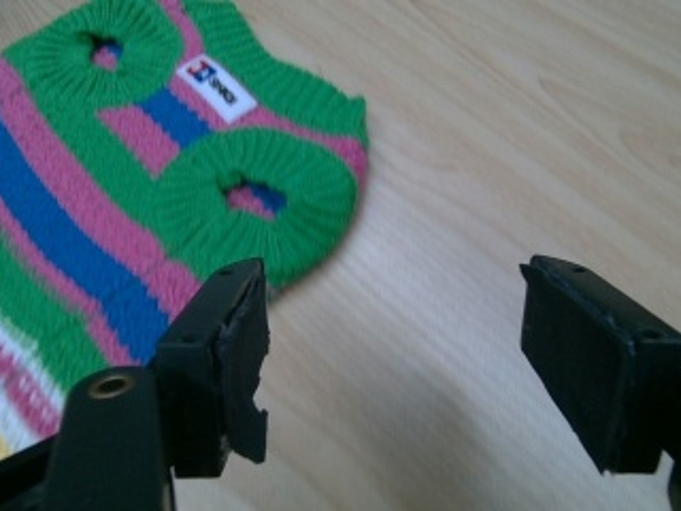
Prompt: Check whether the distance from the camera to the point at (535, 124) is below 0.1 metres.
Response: No.

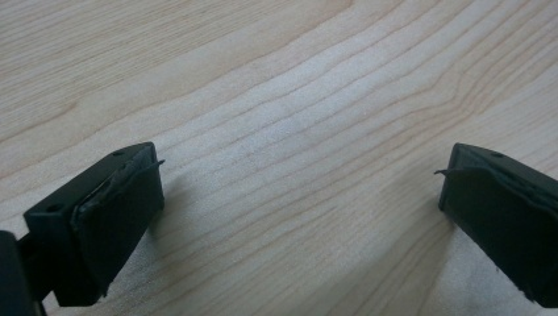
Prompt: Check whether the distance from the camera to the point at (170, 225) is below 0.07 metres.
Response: No.

